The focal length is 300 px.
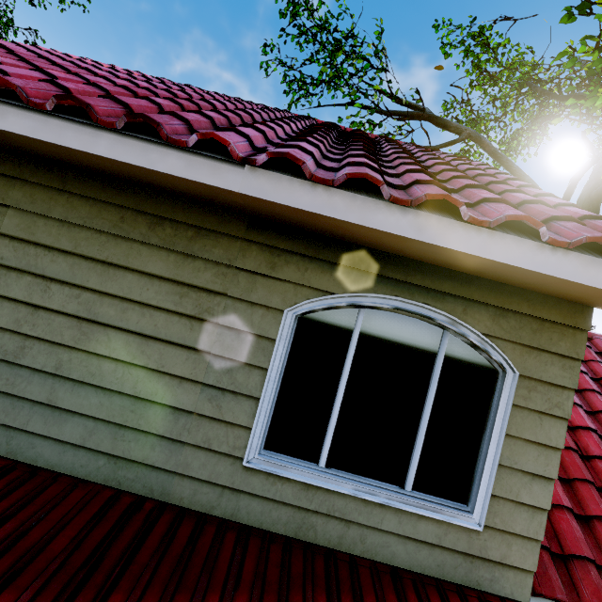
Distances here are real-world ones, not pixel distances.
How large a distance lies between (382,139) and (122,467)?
5.79 m

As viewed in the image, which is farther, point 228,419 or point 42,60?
point 42,60

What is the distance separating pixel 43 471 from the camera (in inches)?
96.2

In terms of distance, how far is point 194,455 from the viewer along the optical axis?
97.2 inches

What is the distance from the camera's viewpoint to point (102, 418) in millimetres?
2473

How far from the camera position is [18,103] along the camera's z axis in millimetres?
2125

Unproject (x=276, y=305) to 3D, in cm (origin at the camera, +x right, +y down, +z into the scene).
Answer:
(-21, 4, 252)

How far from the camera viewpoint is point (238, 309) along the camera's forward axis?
253 cm

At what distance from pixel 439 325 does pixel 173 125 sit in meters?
2.60

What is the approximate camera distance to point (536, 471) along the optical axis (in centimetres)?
246

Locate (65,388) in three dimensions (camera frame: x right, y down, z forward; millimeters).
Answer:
(-1952, 729, 2494)

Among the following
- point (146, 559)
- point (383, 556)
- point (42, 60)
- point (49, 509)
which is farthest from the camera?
point (42, 60)

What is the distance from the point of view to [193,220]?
2.55 meters

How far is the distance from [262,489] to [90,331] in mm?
1932

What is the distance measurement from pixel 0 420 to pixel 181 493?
1.60 metres

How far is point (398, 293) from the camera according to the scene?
2.53 m

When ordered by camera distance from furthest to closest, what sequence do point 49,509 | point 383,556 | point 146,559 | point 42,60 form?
point 42,60, point 383,556, point 49,509, point 146,559

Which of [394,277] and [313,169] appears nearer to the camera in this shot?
[313,169]

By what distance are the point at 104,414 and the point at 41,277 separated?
1275 millimetres

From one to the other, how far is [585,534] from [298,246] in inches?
185

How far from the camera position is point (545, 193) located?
3424mm

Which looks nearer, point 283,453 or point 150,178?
point 150,178

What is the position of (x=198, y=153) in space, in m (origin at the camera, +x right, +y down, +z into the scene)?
(-0.71, -1.02, 2.09)
